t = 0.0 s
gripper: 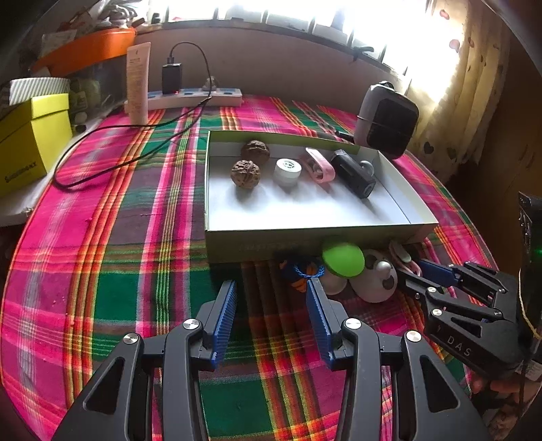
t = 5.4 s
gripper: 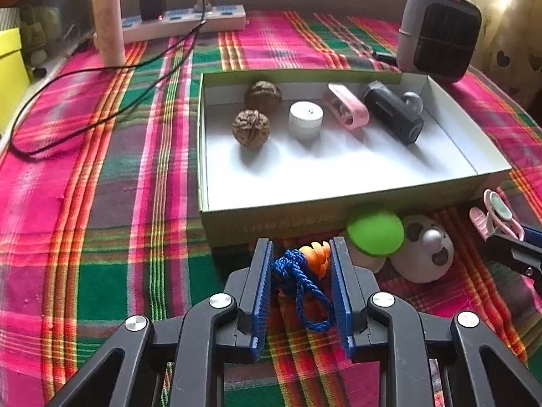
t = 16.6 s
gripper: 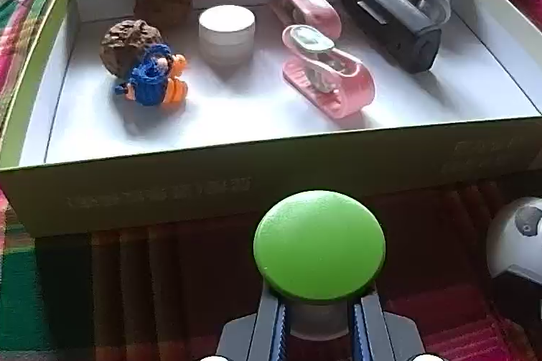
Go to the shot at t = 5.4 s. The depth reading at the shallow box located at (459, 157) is 24.6 cm.
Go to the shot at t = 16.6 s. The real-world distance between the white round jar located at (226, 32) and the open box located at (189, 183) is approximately 9.1 cm.
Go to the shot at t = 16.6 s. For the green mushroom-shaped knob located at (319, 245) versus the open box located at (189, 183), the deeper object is the open box.
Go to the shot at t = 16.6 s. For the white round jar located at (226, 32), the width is 2.6 cm.
